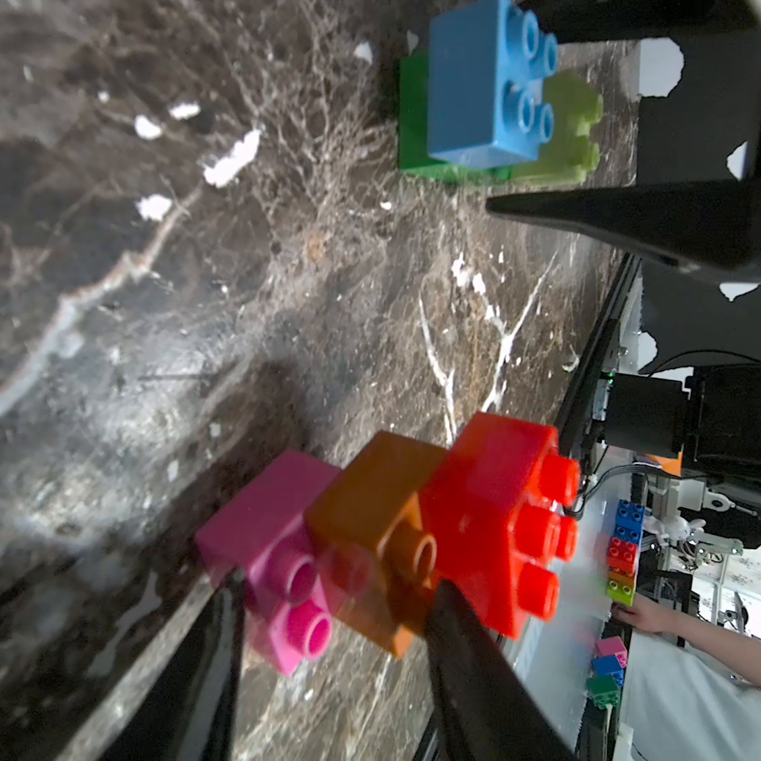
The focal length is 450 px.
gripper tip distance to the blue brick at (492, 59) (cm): 12.2
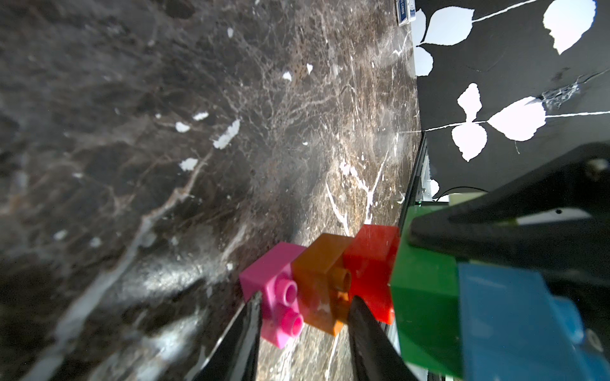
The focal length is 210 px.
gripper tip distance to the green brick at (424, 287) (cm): 5.3
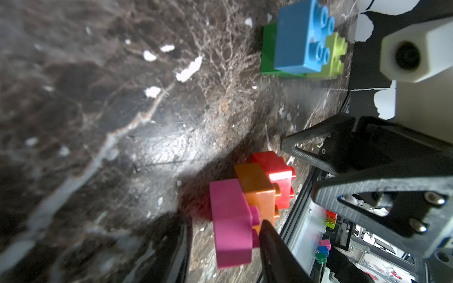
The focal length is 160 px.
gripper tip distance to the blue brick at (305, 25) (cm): 11.6
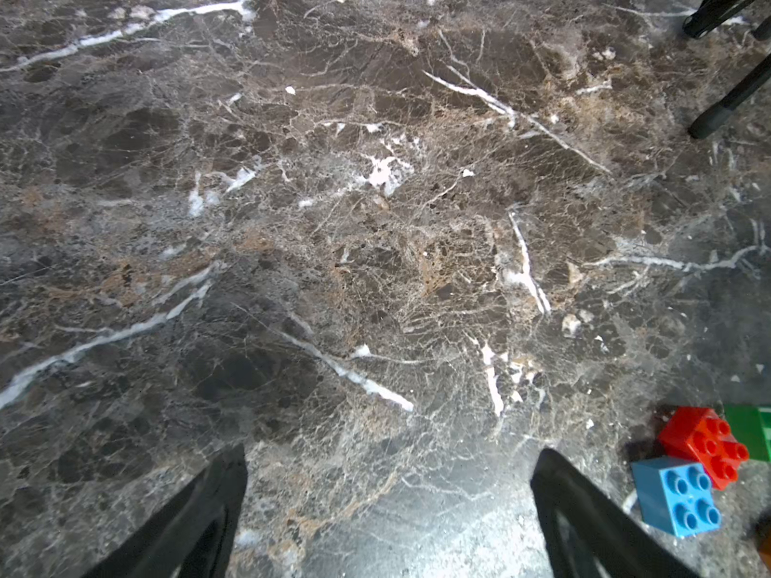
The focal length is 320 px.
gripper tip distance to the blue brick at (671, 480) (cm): 19.9
